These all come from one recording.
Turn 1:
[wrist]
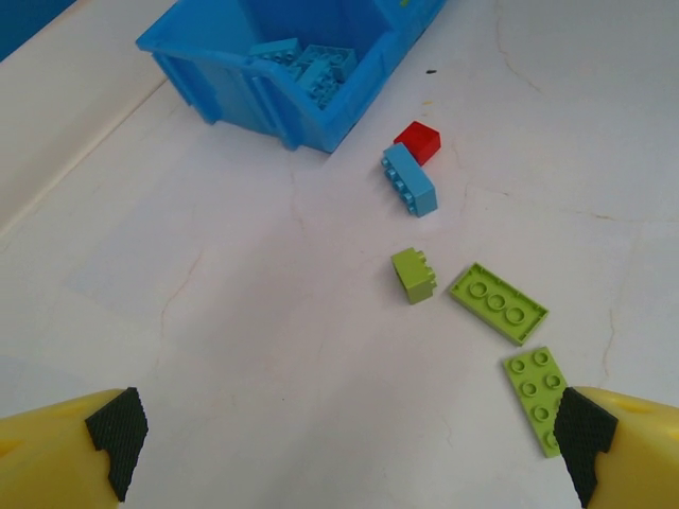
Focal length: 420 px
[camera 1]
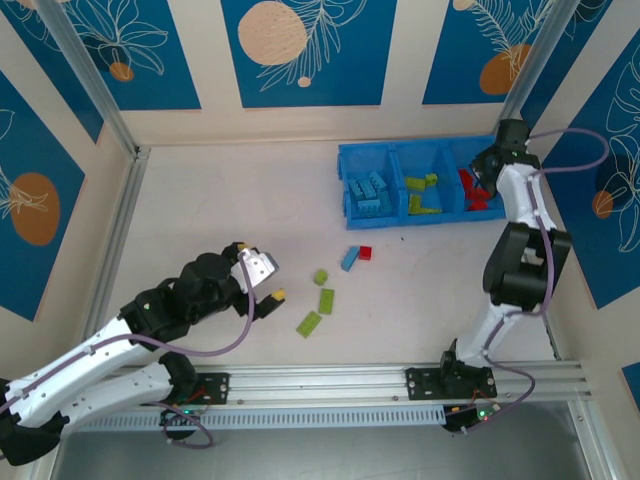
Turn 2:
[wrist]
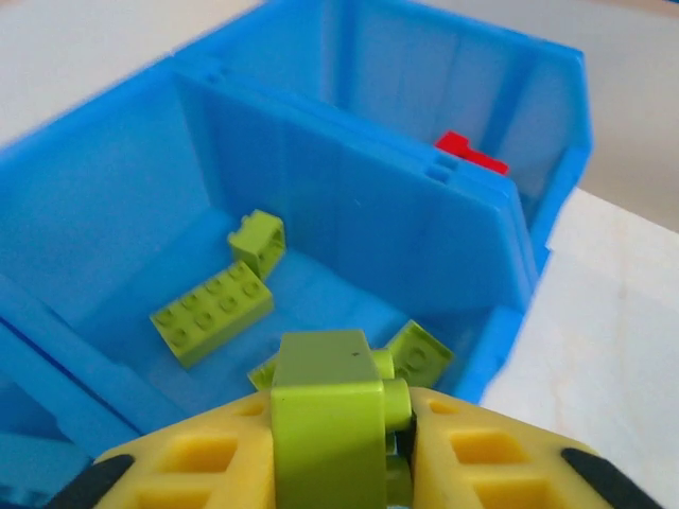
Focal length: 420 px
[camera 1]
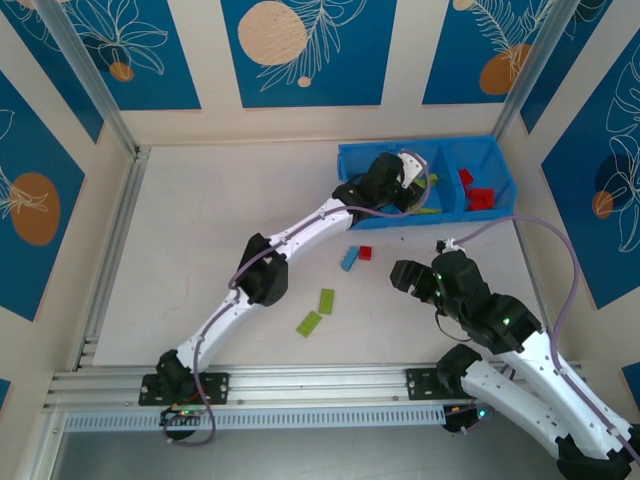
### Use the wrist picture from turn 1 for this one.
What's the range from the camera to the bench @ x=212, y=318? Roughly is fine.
15 in.

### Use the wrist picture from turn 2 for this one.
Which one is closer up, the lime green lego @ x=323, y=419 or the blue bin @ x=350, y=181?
The lime green lego.

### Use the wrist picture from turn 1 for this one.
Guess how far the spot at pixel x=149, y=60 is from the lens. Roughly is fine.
24 in.

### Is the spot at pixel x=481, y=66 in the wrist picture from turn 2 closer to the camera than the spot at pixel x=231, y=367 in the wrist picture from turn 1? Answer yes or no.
Yes.

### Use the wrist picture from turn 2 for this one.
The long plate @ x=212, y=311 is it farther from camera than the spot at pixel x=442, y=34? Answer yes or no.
No.

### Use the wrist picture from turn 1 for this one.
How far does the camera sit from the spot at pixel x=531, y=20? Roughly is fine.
18 in.

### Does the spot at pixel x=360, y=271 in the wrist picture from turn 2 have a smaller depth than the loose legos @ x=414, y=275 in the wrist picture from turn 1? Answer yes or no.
Yes.

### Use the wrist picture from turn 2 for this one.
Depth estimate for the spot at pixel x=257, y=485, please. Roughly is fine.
2 in.

